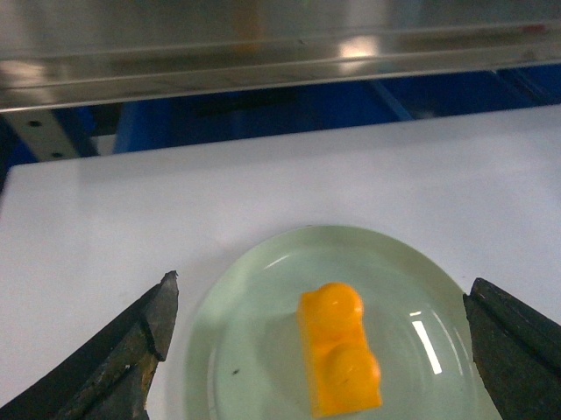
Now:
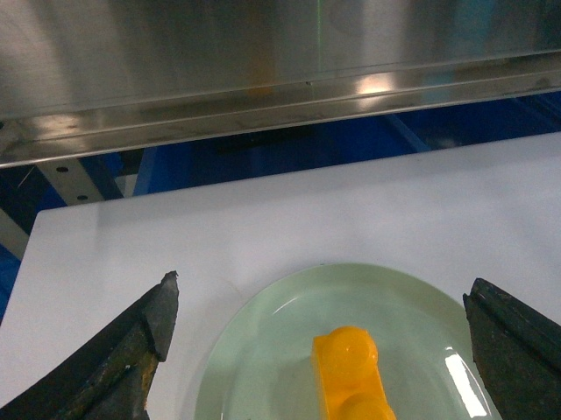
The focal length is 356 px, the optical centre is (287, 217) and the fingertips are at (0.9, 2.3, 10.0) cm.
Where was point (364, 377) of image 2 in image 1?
[349, 328]
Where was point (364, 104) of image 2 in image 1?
[352, 67]
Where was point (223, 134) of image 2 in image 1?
[210, 91]
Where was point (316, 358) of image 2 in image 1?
[302, 312]
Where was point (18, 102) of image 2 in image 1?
out of view
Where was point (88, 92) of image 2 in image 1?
[56, 37]
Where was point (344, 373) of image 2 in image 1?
[331, 325]
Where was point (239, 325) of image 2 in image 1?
[227, 282]
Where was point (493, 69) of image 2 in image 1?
[481, 39]
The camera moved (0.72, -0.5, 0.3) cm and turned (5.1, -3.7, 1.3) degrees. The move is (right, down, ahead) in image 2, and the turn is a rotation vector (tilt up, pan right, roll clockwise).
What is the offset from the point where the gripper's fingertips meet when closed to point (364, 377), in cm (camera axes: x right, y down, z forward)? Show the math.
In image 1: (349, 328)
Lens distortion: small, but the parallax is too slight for a reliable depth
Depth by eye ≈ 15.9 cm
Right of the camera = (x − centre x) × depth ÷ focal length = (364 − 287) × 15.9 ÷ 356 = 3.4 cm
Down from the camera = (y − centre y) × depth ÷ focal length = (377 − 217) × 15.9 ÷ 356 = 7.1 cm
Offset = (right, down, depth) − fingertips = (3.4, 7.1, 15.9) − (0.9, 2.3, 10.0) = (2.5, 4.8, 5.9) cm
Would the fingertips close on that exact spot? no
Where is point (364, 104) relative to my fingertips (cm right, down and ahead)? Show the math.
In image 1: (352, 67)
Lens distortion: small
Corrected for the turn = (352, 67) rotated by (-5.1, 3.7, -1.3) degrees = (371, 100)
Parallax in x = 371 − 364 = 7 px, too small to triangulate
Depth by eye ≈ 26.2 cm
Right of the camera = (x − centre x) × depth ÷ focal length = (364 − 287) × 26.2 ÷ 356 = 5.7 cm
Down from the camera = (y − centre y) × depth ÷ focal length = (104 − 217) × 26.2 ÷ 356 = -8.3 cm
Offset = (right, down, depth) − fingertips = (5.7, -8.3, 26.2) − (0.9, 2.3, 10.0) = (4.8, -10.6, 16.2) cm
Would the fingertips close on that exact spot? no
